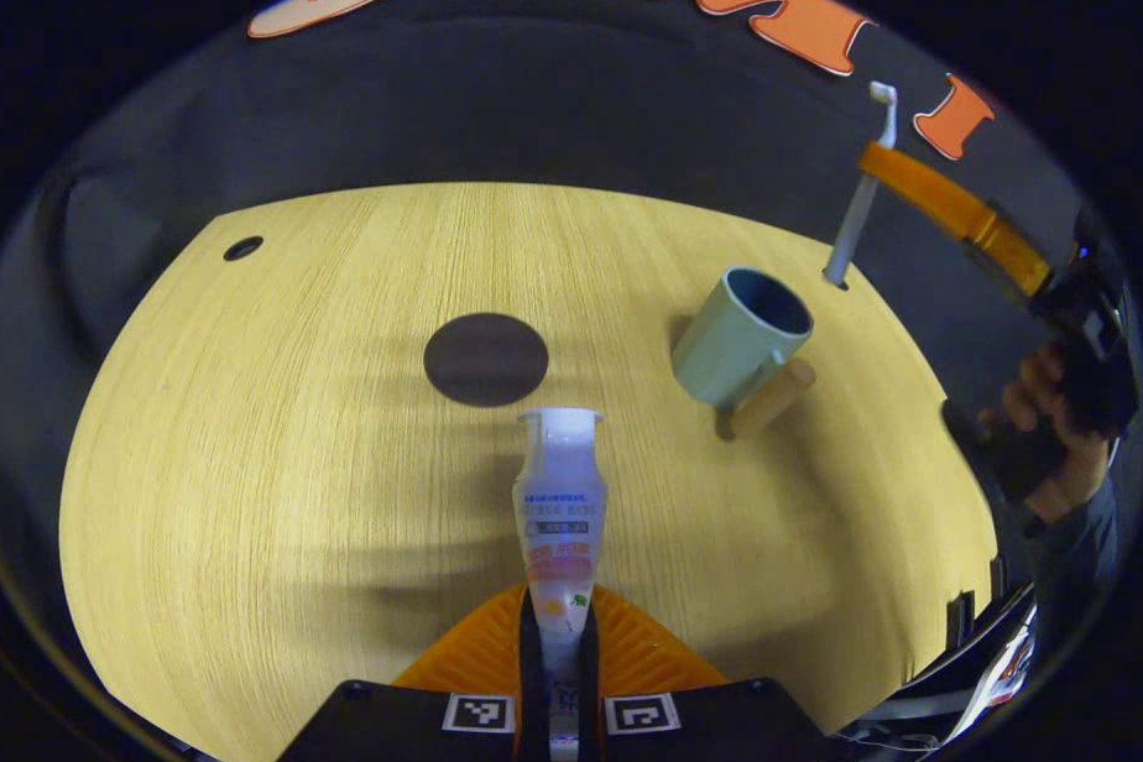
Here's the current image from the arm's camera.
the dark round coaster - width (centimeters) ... 8.9
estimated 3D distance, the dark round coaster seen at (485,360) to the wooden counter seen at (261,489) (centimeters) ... 18.1
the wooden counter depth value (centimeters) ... 18.7
